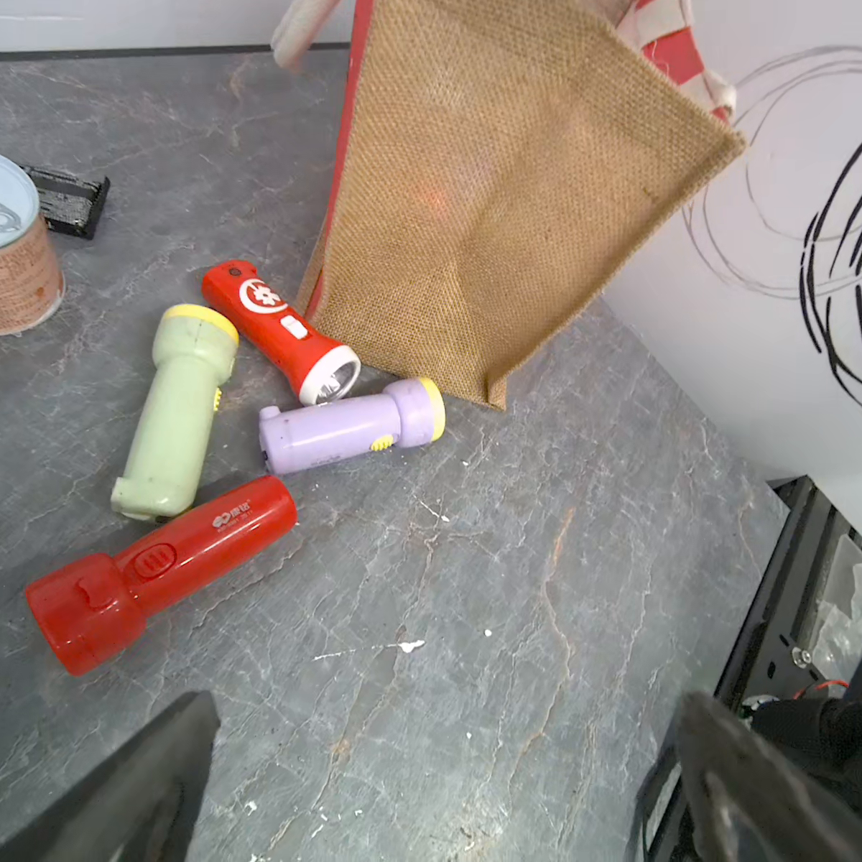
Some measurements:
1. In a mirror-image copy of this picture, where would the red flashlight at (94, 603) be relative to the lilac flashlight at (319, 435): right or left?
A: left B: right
B
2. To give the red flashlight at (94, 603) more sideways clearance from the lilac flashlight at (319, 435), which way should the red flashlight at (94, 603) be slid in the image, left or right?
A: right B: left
B
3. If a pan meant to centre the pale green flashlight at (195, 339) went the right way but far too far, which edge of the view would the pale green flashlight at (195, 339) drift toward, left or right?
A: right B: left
A
